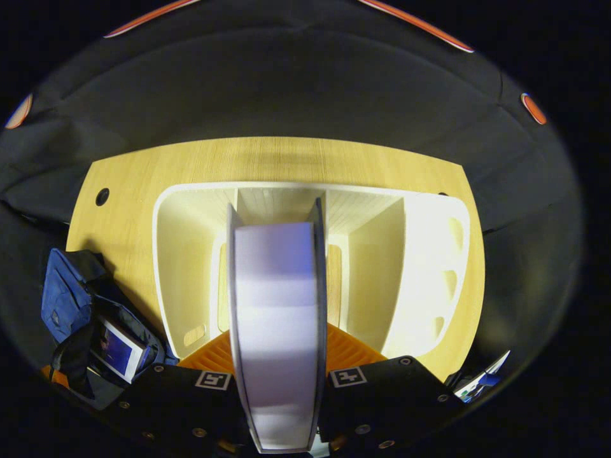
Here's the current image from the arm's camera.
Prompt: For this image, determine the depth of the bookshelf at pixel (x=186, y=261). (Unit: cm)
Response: 23.0

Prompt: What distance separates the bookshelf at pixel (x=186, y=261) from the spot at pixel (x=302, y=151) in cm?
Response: 31.3

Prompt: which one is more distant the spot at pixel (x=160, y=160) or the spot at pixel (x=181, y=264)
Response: spot at pixel (x=160, y=160)

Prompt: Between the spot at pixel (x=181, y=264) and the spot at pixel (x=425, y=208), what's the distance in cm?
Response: 29.1

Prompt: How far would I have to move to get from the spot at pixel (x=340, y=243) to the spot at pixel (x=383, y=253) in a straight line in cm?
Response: 12.1

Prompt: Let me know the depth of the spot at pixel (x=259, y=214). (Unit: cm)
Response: 23.6

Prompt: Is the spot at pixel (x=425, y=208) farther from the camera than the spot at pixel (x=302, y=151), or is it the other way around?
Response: spot at pixel (x=302, y=151)

